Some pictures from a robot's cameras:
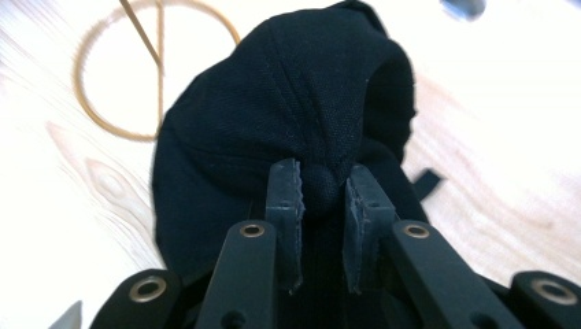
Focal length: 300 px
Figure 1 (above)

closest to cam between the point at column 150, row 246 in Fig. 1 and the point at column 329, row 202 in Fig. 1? It looks like the point at column 329, row 202 in Fig. 1 is nearer.
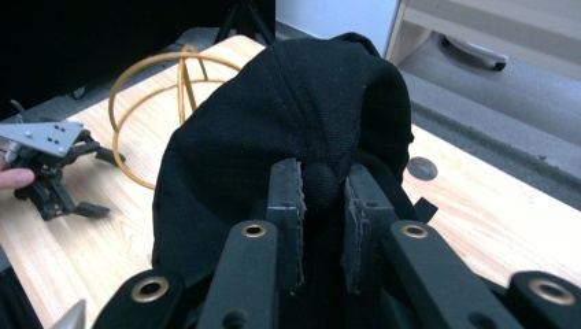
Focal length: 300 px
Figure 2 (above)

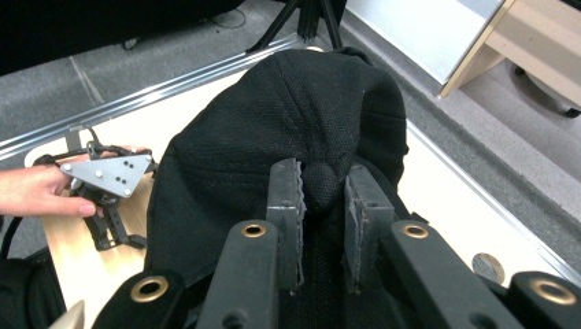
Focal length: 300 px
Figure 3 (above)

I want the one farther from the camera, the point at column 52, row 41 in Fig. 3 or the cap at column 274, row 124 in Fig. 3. The point at column 52, row 41 in Fig. 3, I'd say.
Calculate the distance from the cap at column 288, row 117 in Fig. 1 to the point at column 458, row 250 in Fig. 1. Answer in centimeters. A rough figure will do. approx 21 cm
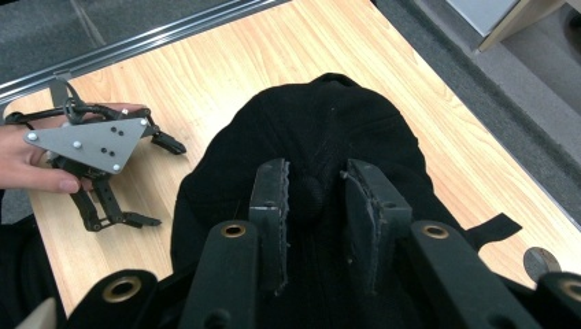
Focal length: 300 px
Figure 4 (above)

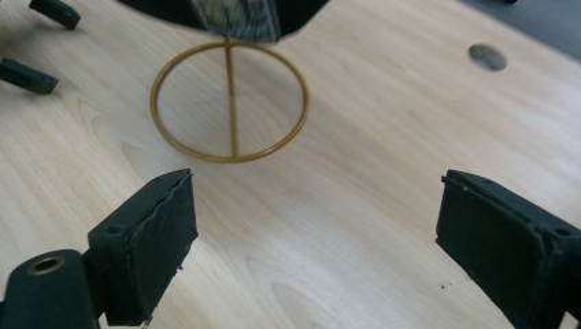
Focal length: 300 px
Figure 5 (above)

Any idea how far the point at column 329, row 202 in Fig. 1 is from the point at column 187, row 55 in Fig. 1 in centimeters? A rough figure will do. 25 cm or so.
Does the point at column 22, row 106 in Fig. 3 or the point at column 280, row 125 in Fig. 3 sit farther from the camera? My answer is the point at column 22, row 106 in Fig. 3.
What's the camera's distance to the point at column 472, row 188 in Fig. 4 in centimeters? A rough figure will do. About 42 cm from the camera.
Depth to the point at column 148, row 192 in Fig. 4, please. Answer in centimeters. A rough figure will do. About 38 cm from the camera.
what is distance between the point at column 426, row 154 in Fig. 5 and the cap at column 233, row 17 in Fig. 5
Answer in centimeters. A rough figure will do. Around 24 cm.
